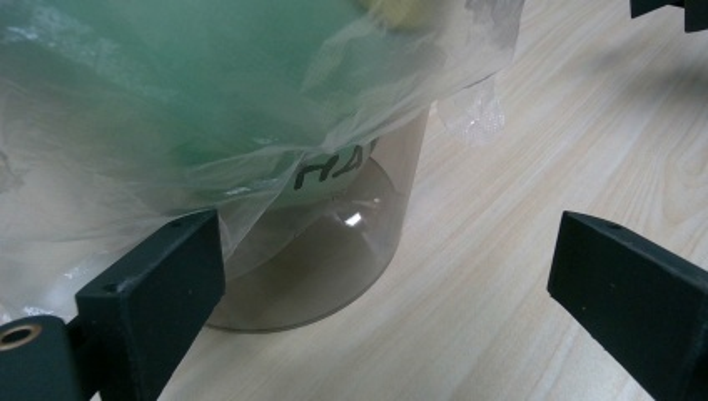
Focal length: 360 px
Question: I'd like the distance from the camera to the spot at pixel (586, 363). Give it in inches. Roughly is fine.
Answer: about 6 in

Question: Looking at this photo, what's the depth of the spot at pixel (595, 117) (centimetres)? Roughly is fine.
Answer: about 27 cm

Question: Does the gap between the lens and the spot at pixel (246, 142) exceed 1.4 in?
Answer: yes

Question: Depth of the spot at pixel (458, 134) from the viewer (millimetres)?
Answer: about 254 mm

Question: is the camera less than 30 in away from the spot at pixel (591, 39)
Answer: yes

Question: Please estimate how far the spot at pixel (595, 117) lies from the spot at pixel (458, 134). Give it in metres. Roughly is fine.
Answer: about 0.11 m

